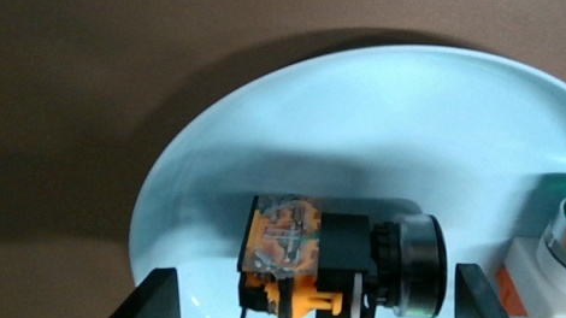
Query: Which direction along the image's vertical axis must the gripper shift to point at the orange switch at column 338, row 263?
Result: up
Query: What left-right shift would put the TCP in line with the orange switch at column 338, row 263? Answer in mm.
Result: 7 right
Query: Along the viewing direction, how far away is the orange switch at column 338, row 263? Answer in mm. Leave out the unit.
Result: 148
